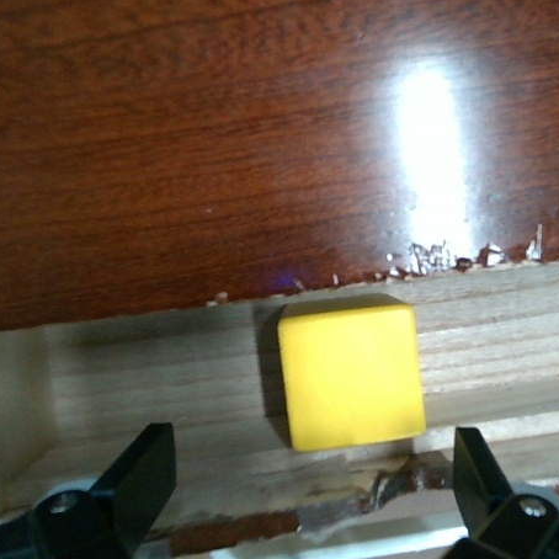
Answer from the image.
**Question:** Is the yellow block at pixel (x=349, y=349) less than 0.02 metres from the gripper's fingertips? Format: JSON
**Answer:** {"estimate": false}

